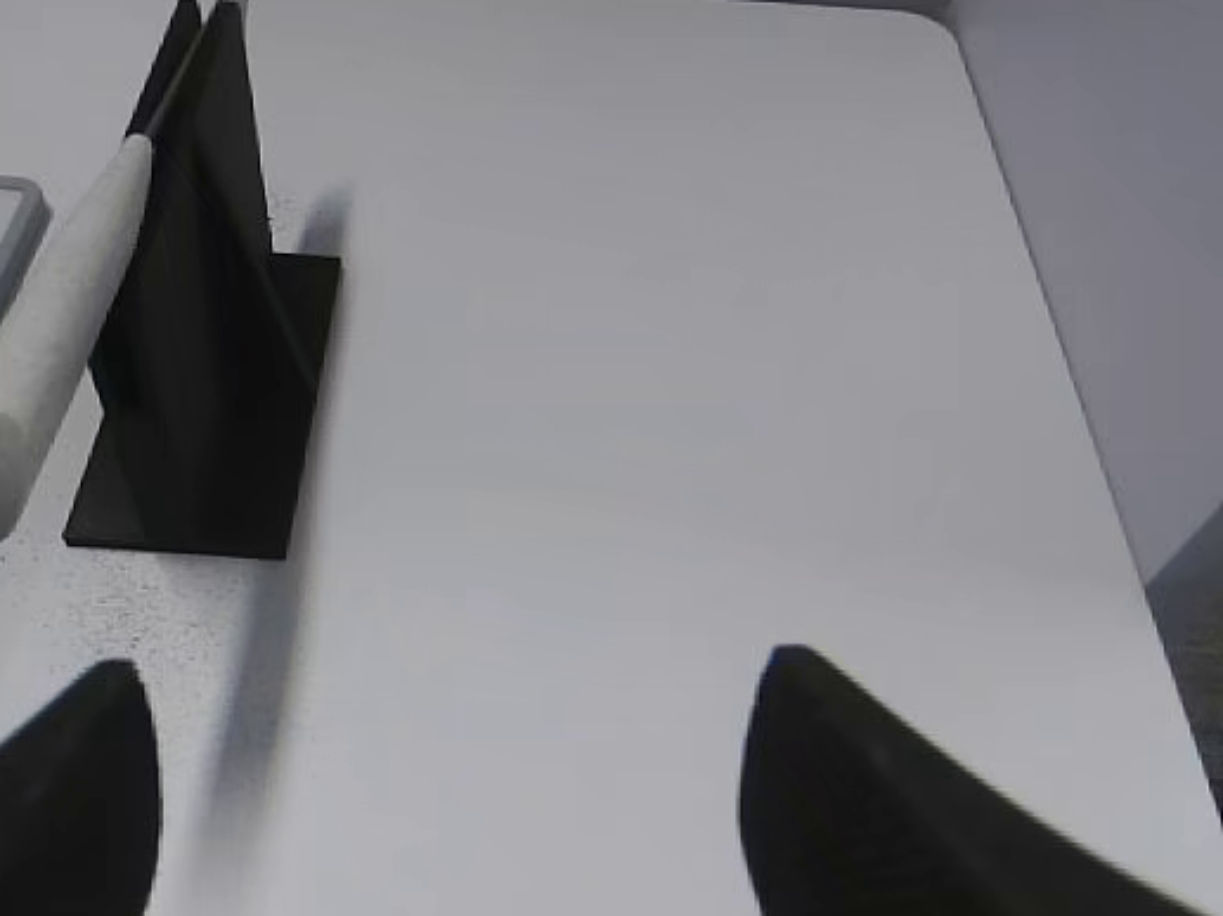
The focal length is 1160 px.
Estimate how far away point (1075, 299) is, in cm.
47.0
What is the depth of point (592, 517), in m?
0.417
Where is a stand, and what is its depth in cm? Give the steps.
Position in the image: (218, 339)
Edge pixels: (175, 551), (252, 98)
Apparent size = sqrt((252 - 175)^2 + (551 - 98)^2) = 459 px
True size ≈ 16.7 cm
Distance from the camera = focal length * true size / apparent size = 1160 * 16.7 / 459 = 42.2 cm
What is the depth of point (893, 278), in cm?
49.6
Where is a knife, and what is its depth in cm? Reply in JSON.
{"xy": [43, 349], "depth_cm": 26.4}
